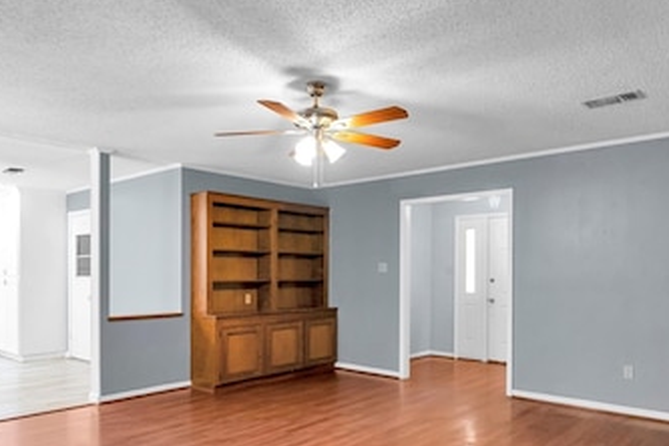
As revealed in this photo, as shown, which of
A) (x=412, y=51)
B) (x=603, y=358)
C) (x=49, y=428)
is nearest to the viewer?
(x=412, y=51)

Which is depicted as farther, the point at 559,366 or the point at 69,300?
the point at 69,300

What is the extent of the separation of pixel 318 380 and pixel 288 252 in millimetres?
1689

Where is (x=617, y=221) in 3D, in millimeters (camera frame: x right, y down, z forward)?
(2540, 28, 5191)

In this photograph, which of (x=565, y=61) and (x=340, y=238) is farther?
(x=340, y=238)

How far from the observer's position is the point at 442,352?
27.4 feet

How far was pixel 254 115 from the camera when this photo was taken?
14.1 ft

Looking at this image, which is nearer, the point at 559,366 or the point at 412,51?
the point at 412,51

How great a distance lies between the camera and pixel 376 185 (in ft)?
23.3

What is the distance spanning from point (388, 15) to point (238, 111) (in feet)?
5.72

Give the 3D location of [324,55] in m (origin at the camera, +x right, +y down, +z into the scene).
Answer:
(-0.06, -0.87, 3.14)

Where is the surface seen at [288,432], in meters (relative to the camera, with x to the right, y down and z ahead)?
(-0.37, 1.68, 4.21)

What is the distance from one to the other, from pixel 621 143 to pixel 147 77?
13.4ft

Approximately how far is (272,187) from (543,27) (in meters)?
4.62

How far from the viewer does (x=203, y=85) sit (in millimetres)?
3609

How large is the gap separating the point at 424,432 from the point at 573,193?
2743mm

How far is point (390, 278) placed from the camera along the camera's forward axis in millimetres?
6876

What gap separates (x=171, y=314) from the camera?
591 centimetres

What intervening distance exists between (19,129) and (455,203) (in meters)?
5.89

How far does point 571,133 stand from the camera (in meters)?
5.01

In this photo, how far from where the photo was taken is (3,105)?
401cm

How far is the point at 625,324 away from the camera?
5.02 m

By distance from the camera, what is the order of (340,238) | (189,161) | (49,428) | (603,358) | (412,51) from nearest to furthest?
(412,51)
(49,428)
(603,358)
(189,161)
(340,238)
